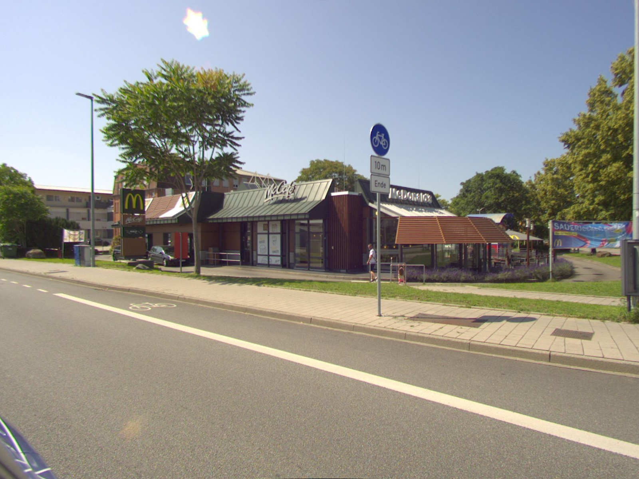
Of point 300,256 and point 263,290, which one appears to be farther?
point 300,256

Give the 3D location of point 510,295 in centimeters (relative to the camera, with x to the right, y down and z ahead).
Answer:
(486, 138, 1005)

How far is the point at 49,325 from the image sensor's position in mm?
7515

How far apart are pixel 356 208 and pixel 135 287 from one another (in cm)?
1326

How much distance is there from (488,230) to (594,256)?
21744 mm

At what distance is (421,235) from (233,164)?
1005 cm

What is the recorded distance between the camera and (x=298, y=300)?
9.40 metres

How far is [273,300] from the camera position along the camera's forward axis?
31.5ft

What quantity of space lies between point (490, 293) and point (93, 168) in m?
21.2

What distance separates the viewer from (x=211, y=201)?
30.4m

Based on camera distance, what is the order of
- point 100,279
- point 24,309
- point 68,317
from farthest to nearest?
point 100,279
point 24,309
point 68,317

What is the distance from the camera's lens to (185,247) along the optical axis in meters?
18.9

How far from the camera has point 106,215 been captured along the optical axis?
80.0m

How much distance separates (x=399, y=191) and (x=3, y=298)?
20.1m

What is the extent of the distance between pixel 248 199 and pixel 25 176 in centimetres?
4456

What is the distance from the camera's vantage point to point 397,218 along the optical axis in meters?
22.0

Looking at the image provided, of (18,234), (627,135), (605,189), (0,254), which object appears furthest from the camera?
(18,234)

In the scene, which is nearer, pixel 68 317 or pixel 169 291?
pixel 68 317

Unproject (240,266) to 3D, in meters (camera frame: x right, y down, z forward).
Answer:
(-5.27, 1.72, 26.82)

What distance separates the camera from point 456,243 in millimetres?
20363

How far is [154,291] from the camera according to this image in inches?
473

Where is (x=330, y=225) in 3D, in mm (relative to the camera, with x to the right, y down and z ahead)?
(633, -801, 23348)

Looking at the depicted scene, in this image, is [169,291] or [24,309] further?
[169,291]
